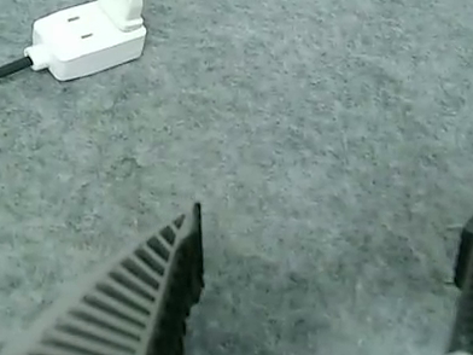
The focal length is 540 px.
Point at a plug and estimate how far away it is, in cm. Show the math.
Pixel: (87, 39)
Edges: (82, 3), (126, 61)
Size in pixels = √((126 - 82)² + (61 - 3)²) = 73 px
Physical size ≈ 3.4 cm
Depth = focal length · physical size / size in pixels = 540 · 3.4 / 73 = 25.2 cm
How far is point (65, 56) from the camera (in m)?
0.25
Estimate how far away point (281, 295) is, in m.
0.23
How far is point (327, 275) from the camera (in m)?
0.24
